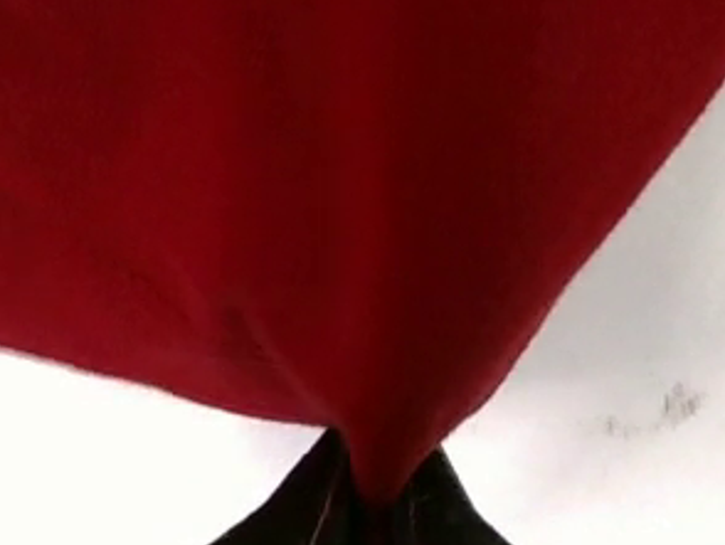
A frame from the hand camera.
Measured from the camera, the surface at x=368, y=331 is 5.3 inches away.
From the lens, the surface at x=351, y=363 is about 5.4 inches away.
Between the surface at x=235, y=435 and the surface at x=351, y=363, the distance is 1.6 inches.
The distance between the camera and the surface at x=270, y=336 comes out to 5.5 inches.
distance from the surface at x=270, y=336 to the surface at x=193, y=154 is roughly 1.1 inches
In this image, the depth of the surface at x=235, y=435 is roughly 6.6 inches.
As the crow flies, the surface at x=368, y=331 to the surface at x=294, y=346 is 0.5 inches.
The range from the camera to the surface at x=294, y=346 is 5.5 inches.
